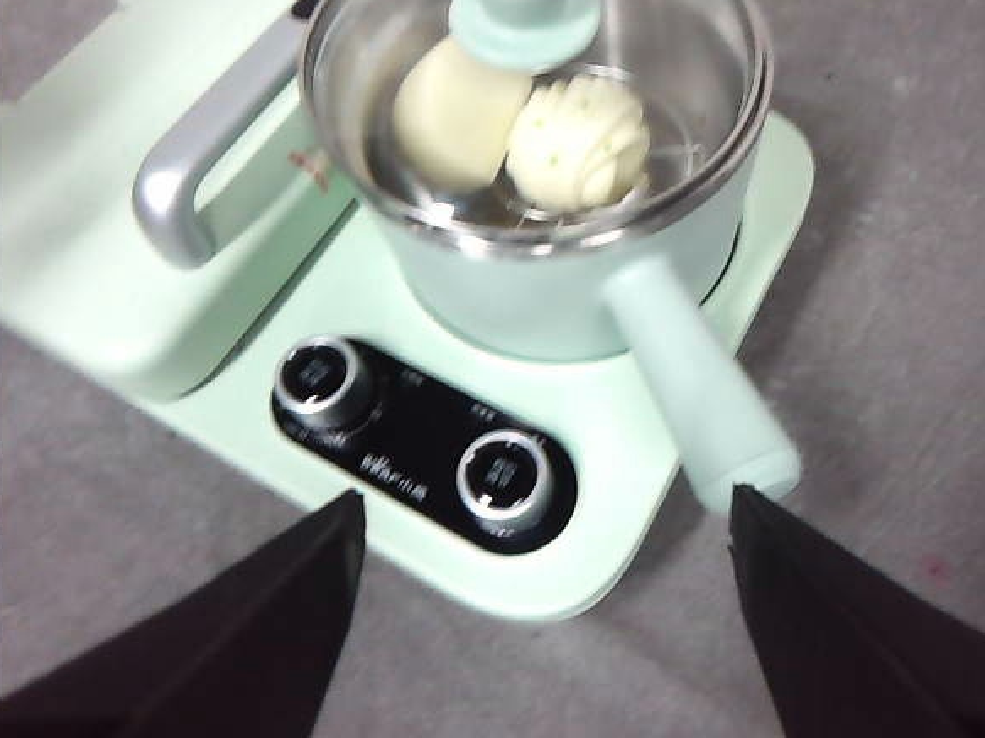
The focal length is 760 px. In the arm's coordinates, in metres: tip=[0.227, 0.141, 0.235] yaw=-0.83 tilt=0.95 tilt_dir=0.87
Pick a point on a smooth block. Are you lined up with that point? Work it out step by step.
Smooth block: at (455, 110)
Where the gripper would land if it went straight down: (630, 691)
Error right in the image ~ -0.048 m
Error up in the image ~ 0.183 m
Image right, in the arm's axes = (cos(yaw), sin(yaw)) = (cos(-0.83), sin(-0.83)) = (0.675, -0.738)
Image up, in the arm's axes = (-sin(yaw), cos(yaw)) = (0.738, 0.675)
Move = error right * image right + error up * image up = -0.048 * (0.675, -0.738) + 0.183 * (0.738, 0.675) = (0.103, 0.159) m
New position = tip + move = (0.227, 0.141) + (0.103, 0.159) = (0.330, 0.300) m
Distance to move = sqrt(0.103**2 + 0.159**2) = 0.189 m
Lined up (within 0.02 m)? 0.189 >= 0.02, so no
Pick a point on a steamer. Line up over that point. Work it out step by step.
Steamer: at (548, 289)
Where the gripper would land if it went straight down: (630, 691)
Error right in the image ~ -0.014 m
Error up in the image ~ 0.106 m
Image right, in the arm's axes = (cos(yaw), sin(yaw)) = (cos(-0.83), sin(-0.83)) = (0.675, -0.738)
Image up, in the arm's axes = (-sin(yaw), cos(yaw)) = (0.738, 0.675)
Move = error right * image right + error up * image up = -0.014 * (0.675, -0.738) + 0.106 * (0.738, 0.675) = (0.069, 0.082) m
New position = tip + move = (0.227, 0.141) + (0.069, 0.082) = (0.296, 0.223) m
Distance to move = sqrt(0.069**2 + 0.082**2) = 0.107 m
Lined up before moving (within 0.02 m)? 0.107 >= 0.02, so no
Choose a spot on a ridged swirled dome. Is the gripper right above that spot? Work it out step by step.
Ridged swirled dome: at (576, 142)
Where the gripper would land if it went straight down: (630, 691)
Error right in the image ~ -0.003 m
Error up in the image ~ 0.168 m
Image right, in the arm's axes = (cos(yaw), sin(yaw)) = (cos(-0.83), sin(-0.83)) = (0.675, -0.738)
Image up, in the arm's axes = (-sin(yaw), cos(yaw)) = (0.738, 0.675)
Move = error right * image right + error up * image up = -0.003 * (0.675, -0.738) + 0.168 * (0.738, 0.675) = (0.122, 0.116) m
New position = tip + move = (0.227, 0.141) + (0.122, 0.116) = (0.349, 0.257) m
Distance to move = sqrt(0.122**2 + 0.116**2) = 0.168 m
Lined up (within 0.02 m)? 0.168 >= 0.02, so no
